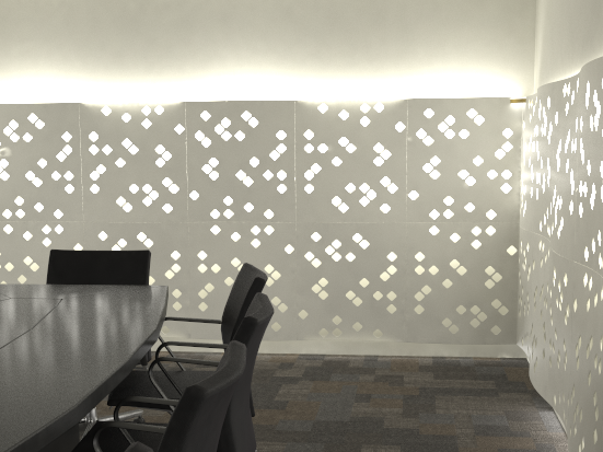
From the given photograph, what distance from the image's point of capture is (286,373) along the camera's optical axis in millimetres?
4988

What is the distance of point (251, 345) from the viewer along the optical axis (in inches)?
92.0

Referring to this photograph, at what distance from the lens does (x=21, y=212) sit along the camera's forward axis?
18.4 ft

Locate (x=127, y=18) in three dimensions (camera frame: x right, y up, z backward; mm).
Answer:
(-960, 1142, -5440)

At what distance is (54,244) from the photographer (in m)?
5.46

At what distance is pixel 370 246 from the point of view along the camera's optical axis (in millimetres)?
5228

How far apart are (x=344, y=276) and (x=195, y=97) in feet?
4.23

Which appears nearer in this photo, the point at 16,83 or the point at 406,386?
the point at 406,386

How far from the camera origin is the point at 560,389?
3.70 metres

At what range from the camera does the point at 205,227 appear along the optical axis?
535cm

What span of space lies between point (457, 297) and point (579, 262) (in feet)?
6.28

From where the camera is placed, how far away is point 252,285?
301 centimetres

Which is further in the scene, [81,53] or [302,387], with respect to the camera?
[81,53]

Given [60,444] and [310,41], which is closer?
[60,444]

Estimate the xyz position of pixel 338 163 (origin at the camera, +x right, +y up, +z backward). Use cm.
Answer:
(20, 34, -537)

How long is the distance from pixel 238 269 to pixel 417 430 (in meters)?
1.73

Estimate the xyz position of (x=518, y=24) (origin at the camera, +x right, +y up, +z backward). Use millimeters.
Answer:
(1142, 1056, -5202)

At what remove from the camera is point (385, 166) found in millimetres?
5198

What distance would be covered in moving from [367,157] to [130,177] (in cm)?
130

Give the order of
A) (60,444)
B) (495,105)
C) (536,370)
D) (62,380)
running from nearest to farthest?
(62,380), (60,444), (536,370), (495,105)

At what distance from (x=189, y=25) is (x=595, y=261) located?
304 centimetres

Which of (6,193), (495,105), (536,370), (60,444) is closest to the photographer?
(60,444)

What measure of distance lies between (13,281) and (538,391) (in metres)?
3.00
